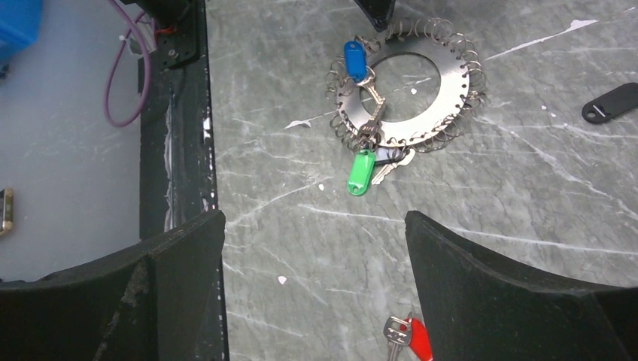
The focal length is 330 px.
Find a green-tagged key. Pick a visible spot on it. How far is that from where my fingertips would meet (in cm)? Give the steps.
Where the fingertips would meet: at (312, 220), depth ≈ 14.9 cm
Green-tagged key: at (364, 157), depth ≈ 34.0 cm
Forward = object depth − fingertip depth = 34.0 − 14.9 = 19.1 cm
Right of the fingertips ≈ 4.7 cm
Down from the fingertips ≈ -4.1 cm
Total distance = √(forward² + right² + down²) = √(19.1² + 4.7² + (-4.1)²) = 20.1 cm
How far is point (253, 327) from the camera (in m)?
0.342
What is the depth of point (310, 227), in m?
0.349
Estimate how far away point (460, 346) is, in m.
0.089
